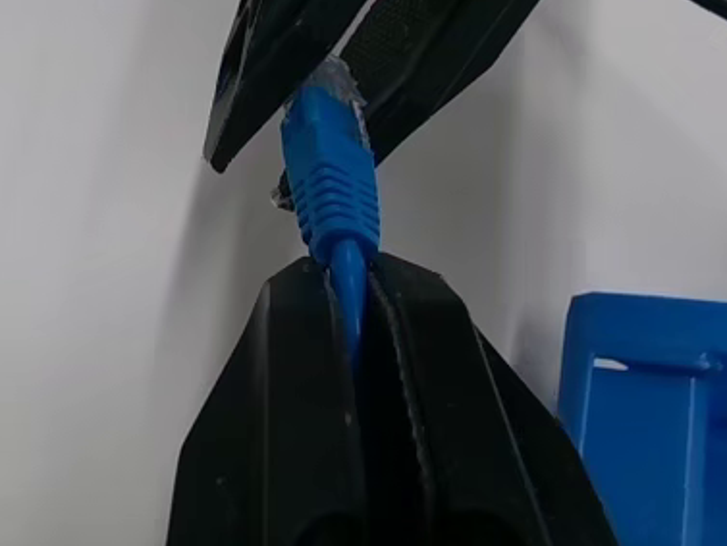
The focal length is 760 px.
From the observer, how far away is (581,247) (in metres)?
0.227

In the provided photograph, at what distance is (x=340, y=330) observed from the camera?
0.244 ft

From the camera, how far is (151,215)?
0.558 ft

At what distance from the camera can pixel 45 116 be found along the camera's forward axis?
0.534 feet

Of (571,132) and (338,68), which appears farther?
(571,132)

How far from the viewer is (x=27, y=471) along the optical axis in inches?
5.86

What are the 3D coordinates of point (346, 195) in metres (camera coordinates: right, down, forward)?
(-0.002, -0.010, 0.094)

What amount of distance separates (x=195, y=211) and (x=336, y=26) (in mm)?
76

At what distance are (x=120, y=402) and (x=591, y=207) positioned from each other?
14.6 centimetres

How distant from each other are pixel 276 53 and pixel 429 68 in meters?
0.024

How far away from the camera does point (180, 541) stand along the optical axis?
60 millimetres

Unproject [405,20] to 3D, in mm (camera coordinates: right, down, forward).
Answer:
(7, -41, 121)

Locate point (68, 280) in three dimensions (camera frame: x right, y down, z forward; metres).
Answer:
(-0.064, 0.002, 0.159)

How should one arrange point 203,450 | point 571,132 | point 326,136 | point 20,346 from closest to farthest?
1. point 203,450
2. point 326,136
3. point 20,346
4. point 571,132

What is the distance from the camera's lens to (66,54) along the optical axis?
0.550 ft

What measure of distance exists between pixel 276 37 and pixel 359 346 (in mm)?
55

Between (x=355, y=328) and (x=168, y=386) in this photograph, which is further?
(x=168, y=386)

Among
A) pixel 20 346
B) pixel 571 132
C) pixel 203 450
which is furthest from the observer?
pixel 571 132

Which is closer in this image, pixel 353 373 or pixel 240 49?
pixel 353 373

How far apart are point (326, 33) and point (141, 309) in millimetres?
83

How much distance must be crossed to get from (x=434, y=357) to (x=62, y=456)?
110 millimetres

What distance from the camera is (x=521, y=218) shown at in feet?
0.708

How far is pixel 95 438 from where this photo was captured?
157 mm
